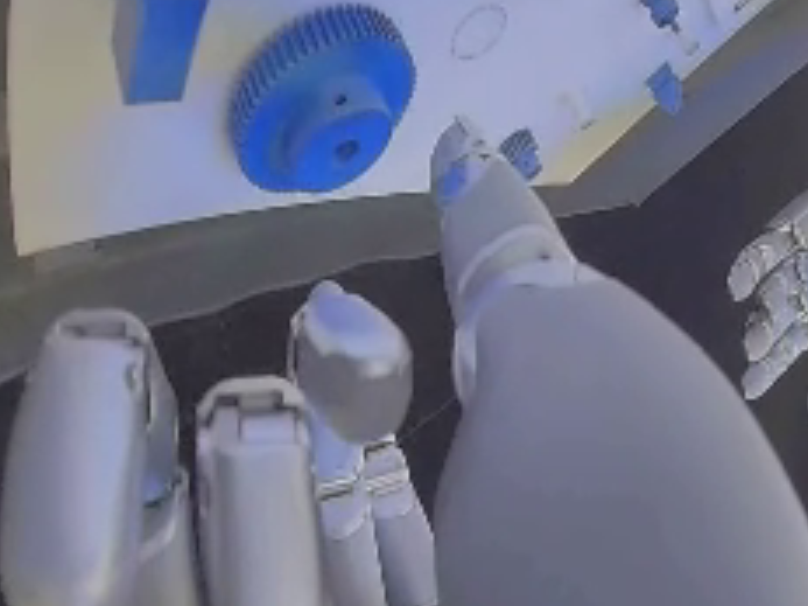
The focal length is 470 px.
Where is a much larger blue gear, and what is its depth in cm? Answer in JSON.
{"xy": [327, 96], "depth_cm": 12.2}
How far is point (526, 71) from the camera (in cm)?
20.6
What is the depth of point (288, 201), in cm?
19.3
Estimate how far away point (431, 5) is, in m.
0.138
